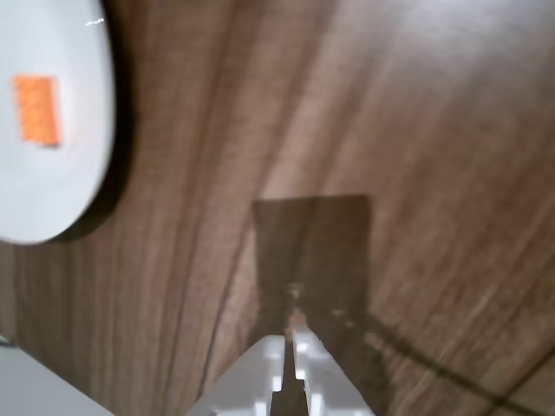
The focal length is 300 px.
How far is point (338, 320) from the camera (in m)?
0.15
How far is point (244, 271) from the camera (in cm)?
16.9
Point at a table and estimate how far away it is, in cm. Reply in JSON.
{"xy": [434, 129], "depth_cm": 11.7}
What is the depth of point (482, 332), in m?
0.13
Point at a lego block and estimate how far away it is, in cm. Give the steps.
Position in the image: (37, 108)
Opposite edges: (34, 74), (37, 143)
Apparent size = √((37 − 34)² + (143 − 74)²) = 69 px
Physical size ≈ 3.6 cm
Depth = focal length × physical size ÷ apparent size = 300 × 3.6 ÷ 69 = 15.7 cm
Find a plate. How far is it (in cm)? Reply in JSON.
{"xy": [82, 172], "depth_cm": 16.4}
